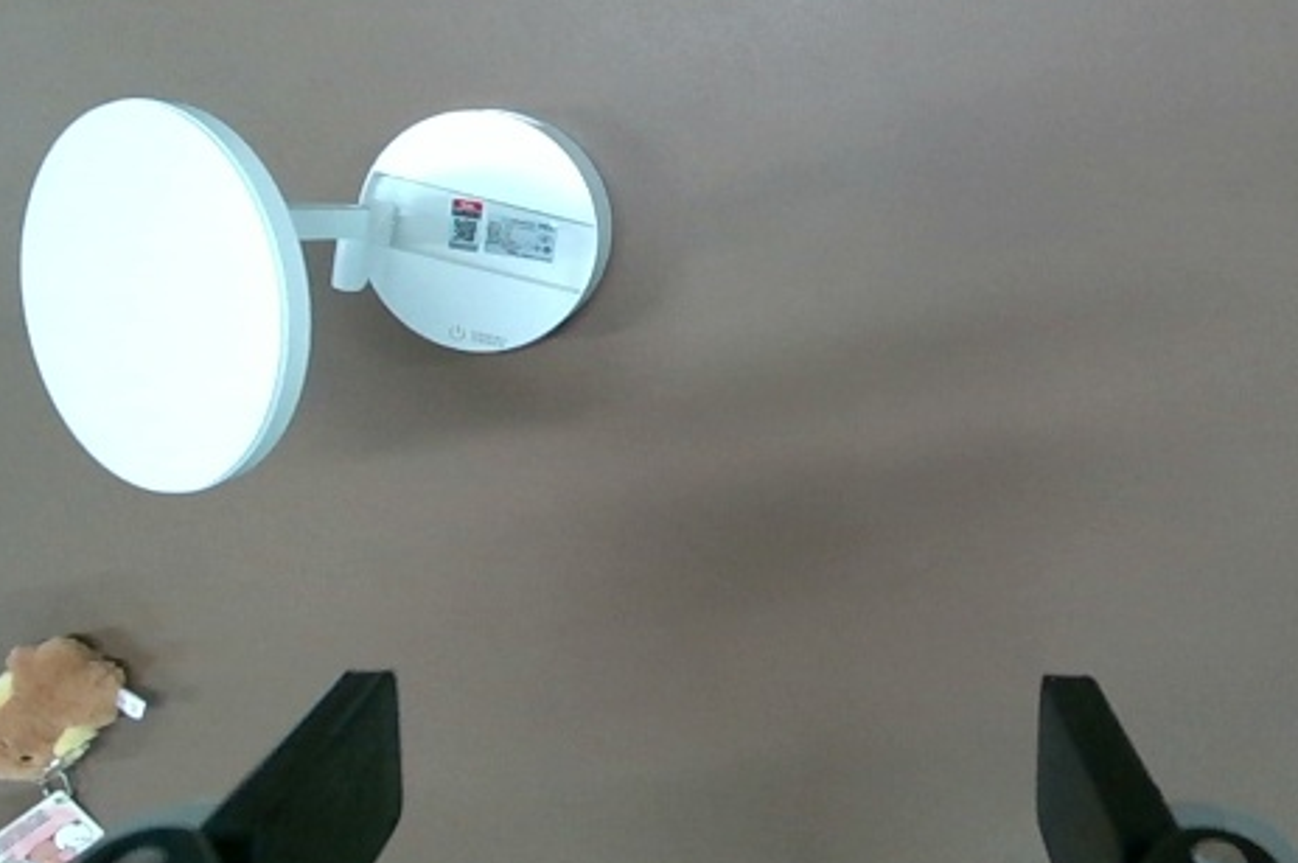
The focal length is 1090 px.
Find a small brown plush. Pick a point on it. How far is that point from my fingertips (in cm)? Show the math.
Where the fingertips would meet: at (722, 700), depth ≈ 16.4 cm
Small brown plush: at (43, 701), depth ≈ 57.2 cm
Forward = object depth - fingertip depth = 57.2 - 16.4 = 40.8 cm
Right of the fingertips ≈ -38.7 cm
Down from the fingertips ≈ 15.7 cm
Total distance = √(forward² + right² + down²) = √(40.8² + (-38.7)² + 15.7²) = 58.4 cm
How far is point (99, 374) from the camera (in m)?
0.332
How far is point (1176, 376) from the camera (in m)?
0.561
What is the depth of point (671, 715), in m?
0.597
